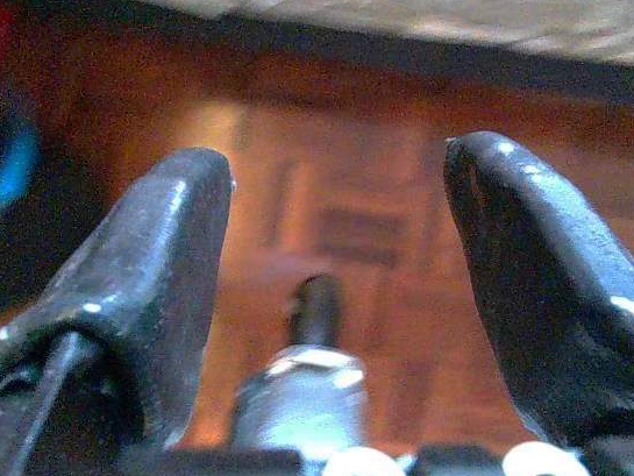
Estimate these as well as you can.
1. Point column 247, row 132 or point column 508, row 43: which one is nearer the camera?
point column 508, row 43
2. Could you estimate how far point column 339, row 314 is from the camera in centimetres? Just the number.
67.3
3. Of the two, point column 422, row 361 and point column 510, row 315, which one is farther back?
point column 422, row 361
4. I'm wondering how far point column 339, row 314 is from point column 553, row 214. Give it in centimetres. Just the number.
62.0
